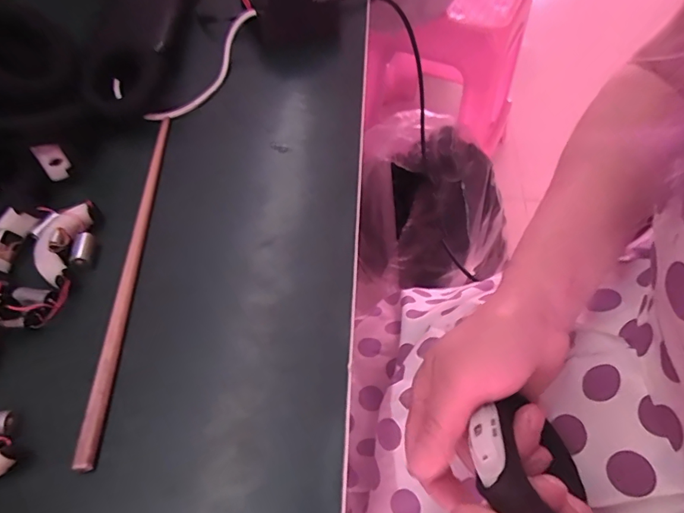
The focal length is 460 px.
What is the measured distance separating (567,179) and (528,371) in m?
0.127

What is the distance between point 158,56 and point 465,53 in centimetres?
89.6

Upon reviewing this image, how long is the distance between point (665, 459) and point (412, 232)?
766 millimetres

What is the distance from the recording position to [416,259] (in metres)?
0.952

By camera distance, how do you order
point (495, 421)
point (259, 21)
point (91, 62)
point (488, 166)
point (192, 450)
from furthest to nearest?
point (488, 166) → point (192, 450) → point (259, 21) → point (91, 62) → point (495, 421)

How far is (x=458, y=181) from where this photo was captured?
0.988 metres

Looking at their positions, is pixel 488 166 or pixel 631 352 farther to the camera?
pixel 488 166

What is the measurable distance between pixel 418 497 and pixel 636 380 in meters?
0.155

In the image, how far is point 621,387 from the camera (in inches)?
9.67

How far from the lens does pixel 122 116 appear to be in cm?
34.1

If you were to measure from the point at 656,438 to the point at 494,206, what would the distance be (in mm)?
810

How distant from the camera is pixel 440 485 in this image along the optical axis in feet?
0.713

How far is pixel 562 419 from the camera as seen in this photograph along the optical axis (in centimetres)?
25.6

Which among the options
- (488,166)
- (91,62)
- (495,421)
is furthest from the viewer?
(488,166)

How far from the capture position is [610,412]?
0.244 meters

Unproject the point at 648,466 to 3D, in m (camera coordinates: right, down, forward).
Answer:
(0.153, 0.105, 0.225)

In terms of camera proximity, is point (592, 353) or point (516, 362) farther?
point (592, 353)

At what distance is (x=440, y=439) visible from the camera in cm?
21.6

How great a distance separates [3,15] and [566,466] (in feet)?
1.539

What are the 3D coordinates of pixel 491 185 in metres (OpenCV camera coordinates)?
(0.332, -0.157, 1.004)

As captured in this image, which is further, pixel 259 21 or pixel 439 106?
pixel 439 106

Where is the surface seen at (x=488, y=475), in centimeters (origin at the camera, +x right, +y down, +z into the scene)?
(6.4, 9.5, 19.6)

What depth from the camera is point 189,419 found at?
1.613ft
